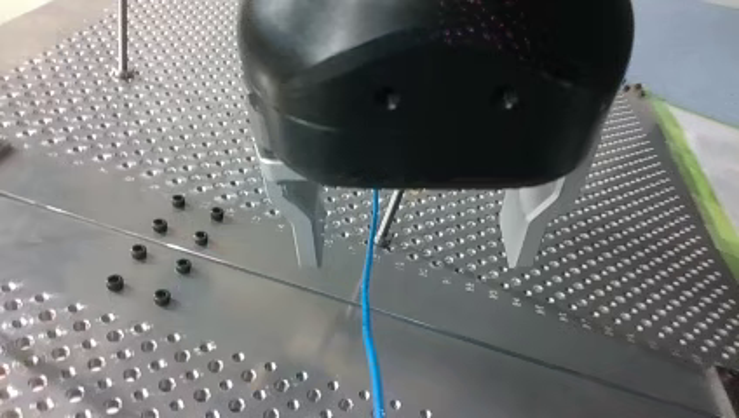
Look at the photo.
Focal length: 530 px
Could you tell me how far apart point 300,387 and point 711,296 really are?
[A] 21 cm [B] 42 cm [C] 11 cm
B
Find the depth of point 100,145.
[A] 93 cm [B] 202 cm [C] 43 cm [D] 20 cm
C
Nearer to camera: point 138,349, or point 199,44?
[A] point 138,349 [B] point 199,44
A
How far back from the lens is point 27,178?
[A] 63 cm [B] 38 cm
B
